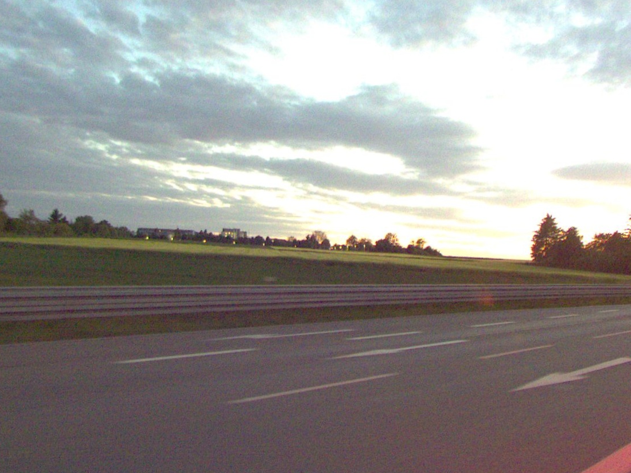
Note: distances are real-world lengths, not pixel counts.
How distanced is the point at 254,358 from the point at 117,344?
3.47 metres

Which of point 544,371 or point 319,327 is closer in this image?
point 544,371

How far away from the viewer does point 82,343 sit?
11.6 metres

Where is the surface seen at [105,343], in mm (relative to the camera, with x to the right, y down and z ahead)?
(-4502, 2189, 11737)

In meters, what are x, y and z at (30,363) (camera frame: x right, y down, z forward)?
(-4.65, 1.99, 8.82)

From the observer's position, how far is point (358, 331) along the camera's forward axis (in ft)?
50.1

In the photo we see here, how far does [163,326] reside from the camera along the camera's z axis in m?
15.2

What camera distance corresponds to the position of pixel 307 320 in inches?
763

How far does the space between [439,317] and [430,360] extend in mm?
10823

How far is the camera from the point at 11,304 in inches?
474

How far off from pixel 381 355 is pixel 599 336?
750 cm

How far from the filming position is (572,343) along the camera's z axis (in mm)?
13434

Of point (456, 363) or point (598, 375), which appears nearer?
point (598, 375)

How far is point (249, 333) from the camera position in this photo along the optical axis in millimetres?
14104

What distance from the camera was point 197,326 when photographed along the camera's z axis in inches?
620

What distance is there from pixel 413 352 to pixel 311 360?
2369 millimetres

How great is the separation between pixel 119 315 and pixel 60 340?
2045 mm

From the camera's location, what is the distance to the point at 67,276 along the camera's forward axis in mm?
24487

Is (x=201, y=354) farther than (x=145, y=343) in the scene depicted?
No

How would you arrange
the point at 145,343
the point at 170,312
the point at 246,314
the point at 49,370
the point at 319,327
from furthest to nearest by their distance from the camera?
the point at 246,314, the point at 319,327, the point at 170,312, the point at 145,343, the point at 49,370

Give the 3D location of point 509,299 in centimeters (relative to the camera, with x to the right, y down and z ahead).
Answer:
(1065, 339, 3251)

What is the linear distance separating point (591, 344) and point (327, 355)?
21.2 ft

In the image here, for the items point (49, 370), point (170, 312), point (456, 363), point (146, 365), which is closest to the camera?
point (49, 370)
